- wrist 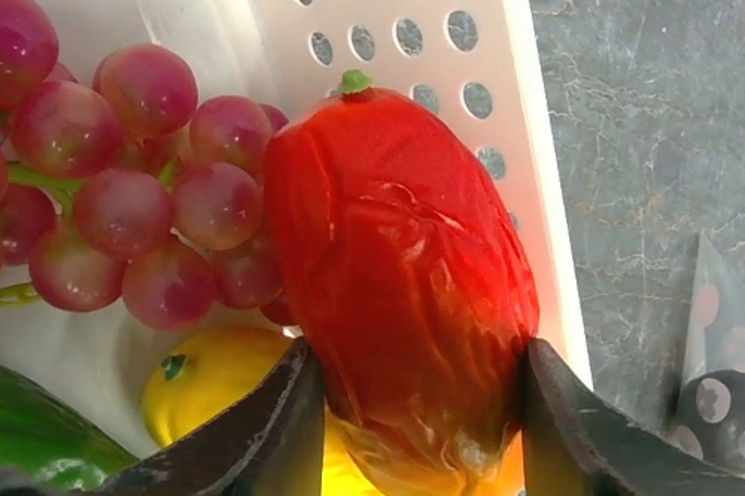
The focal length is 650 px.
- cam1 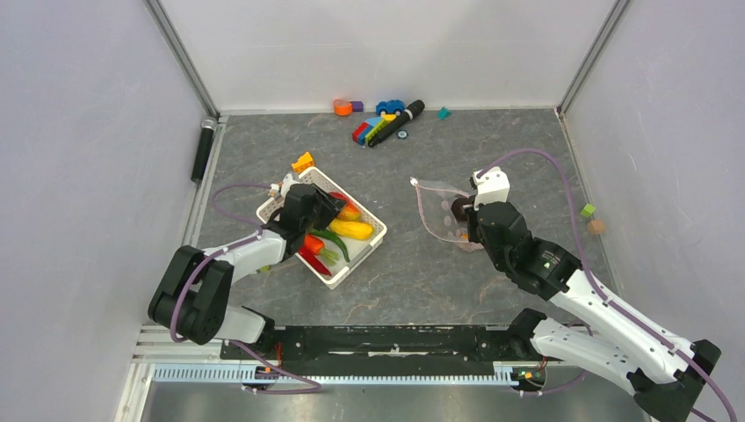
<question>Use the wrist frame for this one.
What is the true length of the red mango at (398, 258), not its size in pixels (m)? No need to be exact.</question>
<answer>about 0.08 m</answer>
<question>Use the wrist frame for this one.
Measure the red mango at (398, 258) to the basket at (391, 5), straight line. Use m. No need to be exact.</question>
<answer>about 0.06 m</answer>
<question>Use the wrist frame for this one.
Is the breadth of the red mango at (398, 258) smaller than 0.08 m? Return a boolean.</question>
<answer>true</answer>
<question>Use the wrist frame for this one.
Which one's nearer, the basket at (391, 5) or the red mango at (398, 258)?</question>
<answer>the red mango</answer>
